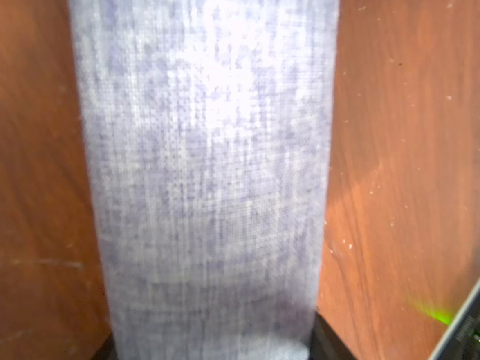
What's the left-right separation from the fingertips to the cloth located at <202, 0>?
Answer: 0.4 centimetres left.
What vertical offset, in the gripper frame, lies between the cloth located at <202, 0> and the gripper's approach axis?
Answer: 9.0 centimetres up.
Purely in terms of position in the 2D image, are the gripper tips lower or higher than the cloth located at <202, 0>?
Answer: Lower.
